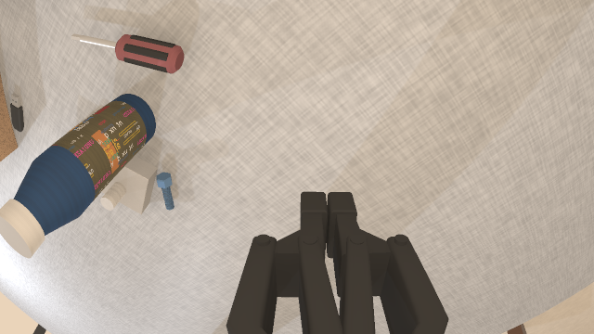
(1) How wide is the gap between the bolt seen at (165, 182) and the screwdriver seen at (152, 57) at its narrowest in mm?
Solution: 91 mm
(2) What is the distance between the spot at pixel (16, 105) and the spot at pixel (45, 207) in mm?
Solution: 204 mm
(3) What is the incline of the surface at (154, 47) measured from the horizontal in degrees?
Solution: 52 degrees
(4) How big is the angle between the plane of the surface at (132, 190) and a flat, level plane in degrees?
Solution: 0 degrees
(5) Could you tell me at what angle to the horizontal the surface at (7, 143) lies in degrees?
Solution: 90 degrees
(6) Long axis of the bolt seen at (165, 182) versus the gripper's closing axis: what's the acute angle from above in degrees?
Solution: 85 degrees
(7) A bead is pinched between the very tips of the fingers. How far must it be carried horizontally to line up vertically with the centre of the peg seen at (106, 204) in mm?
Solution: 184 mm
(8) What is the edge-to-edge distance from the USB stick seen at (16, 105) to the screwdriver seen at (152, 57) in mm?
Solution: 121 mm
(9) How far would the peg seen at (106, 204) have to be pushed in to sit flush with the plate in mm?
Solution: 22 mm
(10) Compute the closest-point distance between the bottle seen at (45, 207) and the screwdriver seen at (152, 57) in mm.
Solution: 29 mm
